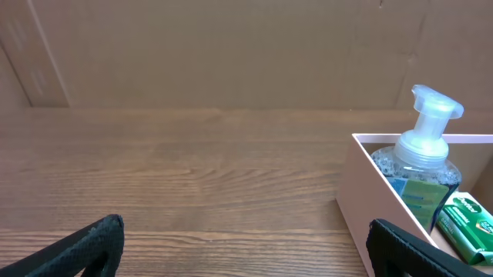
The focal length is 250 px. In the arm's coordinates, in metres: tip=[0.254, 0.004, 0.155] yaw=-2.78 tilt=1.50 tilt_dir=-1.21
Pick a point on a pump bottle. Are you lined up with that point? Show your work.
Pump bottle: at (424, 176)
Where the gripper would land if it went straight down: below the image
Offset right in the image ≈ 0.166 m
Offset up in the image ≈ 0.118 m
Image right, in the arm's axes = (cos(yaw), sin(yaw)) = (cos(-2.78), sin(-2.78)) = (-0.935, -0.354)
Image up, in the arm's axes = (-sin(yaw), cos(yaw)) = (0.354, -0.935)
Move = offset right × image right + offset up × image up = 0.166 × (-0.935, -0.354) + 0.118 × (0.354, -0.935) = (-0.113, -0.169) m
Target = tip + move = (0.254, 0.004) + (-0.113, -0.169) = (0.141, -0.165) m
Distance to move = √((-0.113)² + (-0.169)²) = 0.203 m
Lined up (within 0.02 m)? 0.203 ≥ 0.02, so no
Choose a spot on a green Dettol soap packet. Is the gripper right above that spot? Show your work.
Green Dettol soap packet: at (464, 218)
Where the gripper would land if it went straight down: below the image
Offset right in the image ≈ 0.247 m
Offset up in the image ≈ 0.131 m
Image right, in the arm's axes = (cos(yaw), sin(yaw)) = (cos(-2.78), sin(-2.78)) = (-0.935, -0.354)
Image up, in the arm's axes = (-sin(yaw), cos(yaw)) = (0.354, -0.935)
Move = offset right × image right + offset up × image up = 0.247 × (-0.935, -0.354) + 0.131 × (0.354, -0.935) = (-0.185, -0.210) m
Target = tip + move = (0.254, 0.004) + (-0.185, -0.210) = (0.069, -0.206) m
Distance to move = √((-0.185)² + (-0.210)²) = 0.280 m
Lined up (within 0.02 m)? 0.280 ≥ 0.02, so no
